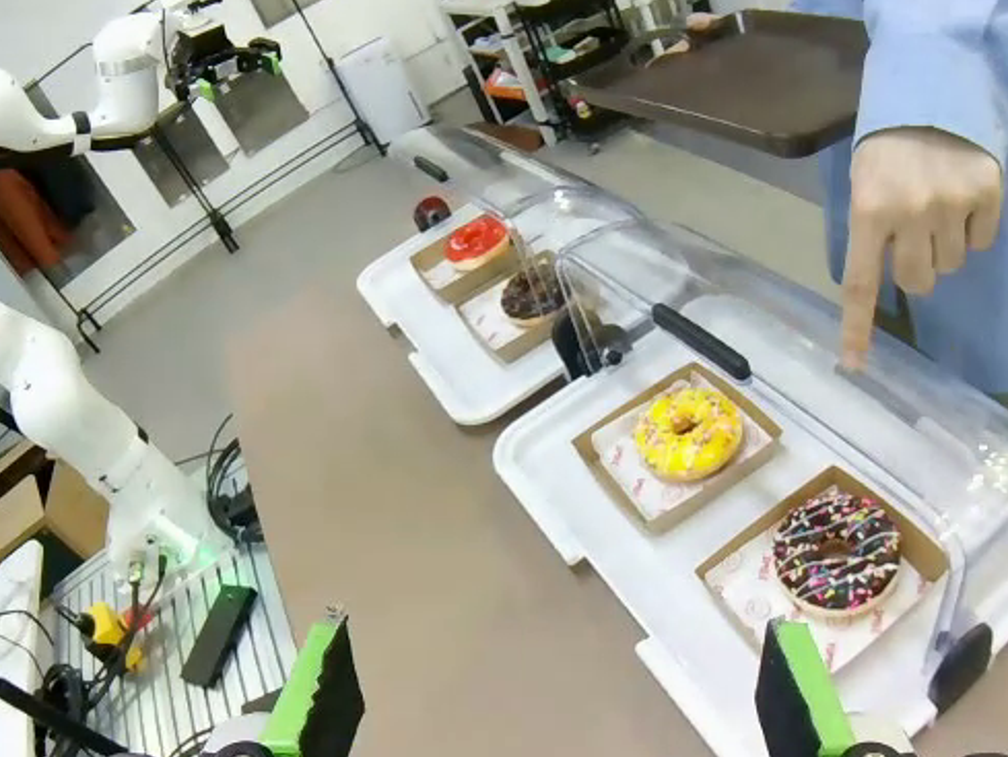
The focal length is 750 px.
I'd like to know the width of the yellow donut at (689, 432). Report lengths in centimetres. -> Around 9.5 cm, I'd say.
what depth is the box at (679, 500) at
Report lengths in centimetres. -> 62.6 cm from the camera.
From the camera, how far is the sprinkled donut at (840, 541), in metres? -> About 0.510 m.
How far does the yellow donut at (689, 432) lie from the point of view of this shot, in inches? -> Roughly 25.2 in.
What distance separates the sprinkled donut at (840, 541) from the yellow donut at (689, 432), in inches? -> About 6.9 in apart.
